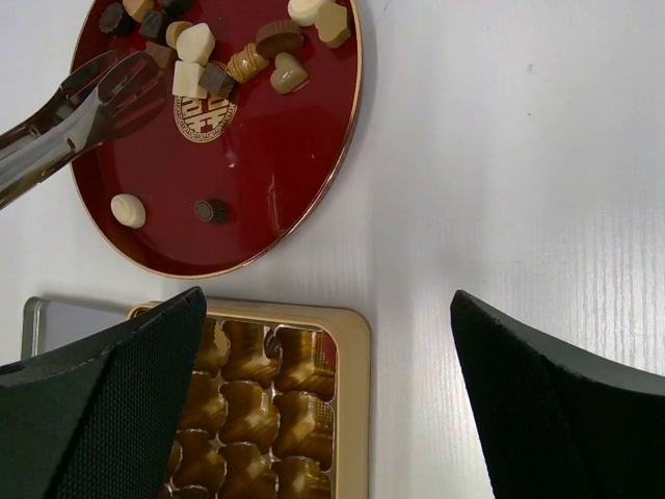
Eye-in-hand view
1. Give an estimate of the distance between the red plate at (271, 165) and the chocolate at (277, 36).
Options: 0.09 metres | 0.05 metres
0.09 metres
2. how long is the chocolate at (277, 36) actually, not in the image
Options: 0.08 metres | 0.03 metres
0.03 metres
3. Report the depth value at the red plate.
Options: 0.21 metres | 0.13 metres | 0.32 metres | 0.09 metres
0.32 metres
